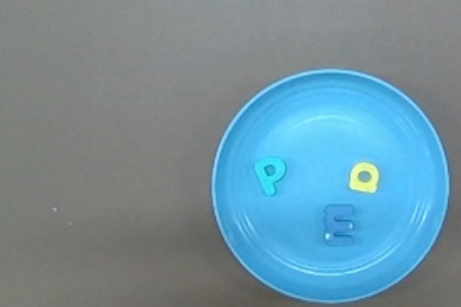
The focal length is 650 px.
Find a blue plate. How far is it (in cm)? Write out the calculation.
Location: (329, 171)
Edges: (212, 186), (448, 186)
Size in the image = 448 - 212 = 236 px
Actual size ~ 19.7 cm
Distance = focal length * actual size / size in the image = 650 * 19.7 / 236 = 54.3 cm
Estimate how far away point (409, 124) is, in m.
0.549
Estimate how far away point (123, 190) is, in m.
0.562
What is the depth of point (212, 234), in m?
0.567
